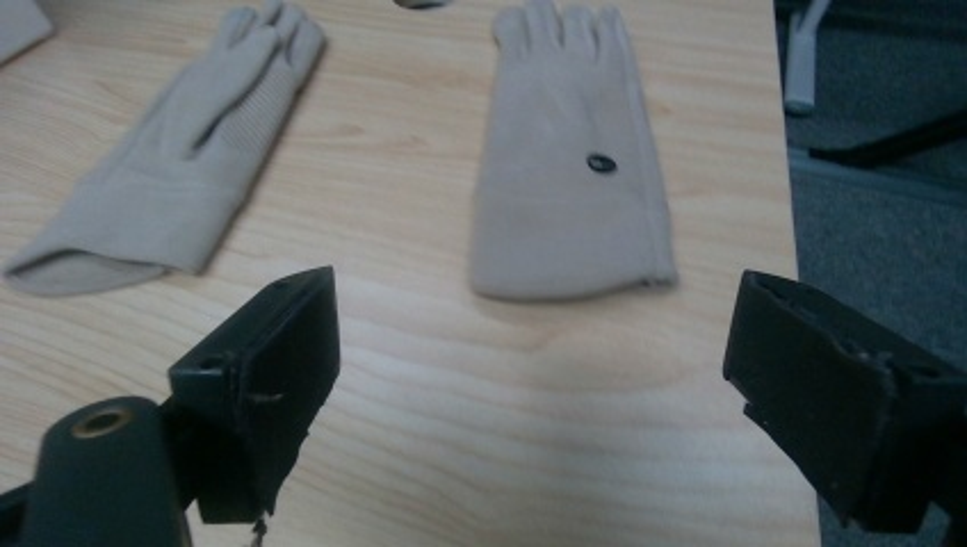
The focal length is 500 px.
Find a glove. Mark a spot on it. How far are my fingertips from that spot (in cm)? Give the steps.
Where the fingertips would meet: at (521, 302), depth: about 11.2 cm
Glove: at (573, 233), depth: about 21.2 cm
Ahead = object depth - fingertip depth = 21.2 - 11.2 = 10.0 cm
Right of the fingertips: about 3.0 cm
Down from the fingertips: about -2.3 cm
Straight-line distance = sqrt(ahead^2 + right^2 + down^2) = sqrt(10.0^2 + 3.0^2 + (-2.3)^2) = 10.7 cm
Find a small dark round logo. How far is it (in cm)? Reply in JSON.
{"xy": [603, 165], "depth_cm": 23.6}
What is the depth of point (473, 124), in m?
0.279
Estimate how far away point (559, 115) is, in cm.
25.8
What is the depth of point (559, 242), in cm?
21.0
